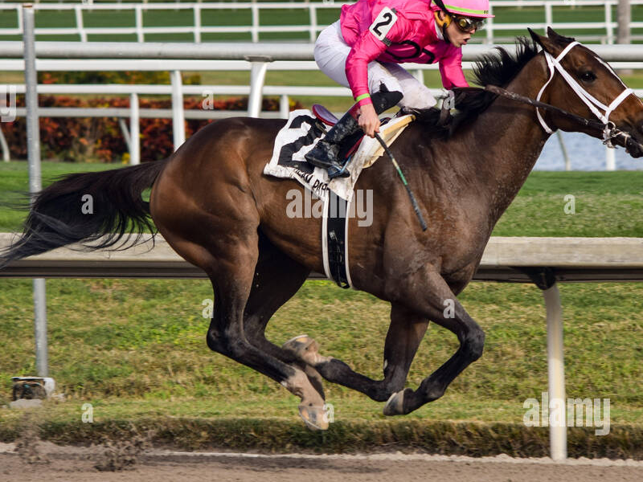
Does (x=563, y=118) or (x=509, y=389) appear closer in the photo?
(x=563, y=118)

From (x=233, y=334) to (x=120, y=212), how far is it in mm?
830

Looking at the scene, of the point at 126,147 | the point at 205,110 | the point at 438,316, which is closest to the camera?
the point at 438,316

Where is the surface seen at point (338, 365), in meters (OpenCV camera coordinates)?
(0.06, 0.44, 8.59)

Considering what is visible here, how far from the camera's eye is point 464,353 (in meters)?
7.98

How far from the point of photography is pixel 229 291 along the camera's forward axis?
8626 millimetres

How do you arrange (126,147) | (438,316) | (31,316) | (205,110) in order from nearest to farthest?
(438,316), (31,316), (205,110), (126,147)

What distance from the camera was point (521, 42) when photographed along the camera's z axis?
845 centimetres

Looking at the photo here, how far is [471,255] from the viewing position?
8.09 meters

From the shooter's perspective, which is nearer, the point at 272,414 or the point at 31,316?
the point at 272,414

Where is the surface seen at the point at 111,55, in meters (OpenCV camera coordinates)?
(-0.90, -0.80, 10.49)

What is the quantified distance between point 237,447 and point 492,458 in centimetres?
107

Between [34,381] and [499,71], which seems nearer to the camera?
[499,71]

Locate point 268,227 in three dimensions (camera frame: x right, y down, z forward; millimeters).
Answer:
(-186, -47, 8641)

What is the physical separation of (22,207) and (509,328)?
2609mm

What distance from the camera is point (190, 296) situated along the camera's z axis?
12.2 m

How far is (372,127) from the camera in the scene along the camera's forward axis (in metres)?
8.05

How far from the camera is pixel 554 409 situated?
9.15m

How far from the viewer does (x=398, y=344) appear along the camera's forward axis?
8491 millimetres

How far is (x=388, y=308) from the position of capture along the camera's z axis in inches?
458

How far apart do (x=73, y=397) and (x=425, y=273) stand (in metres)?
3.20

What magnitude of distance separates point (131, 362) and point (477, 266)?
3.23 meters

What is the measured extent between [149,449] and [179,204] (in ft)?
4.27
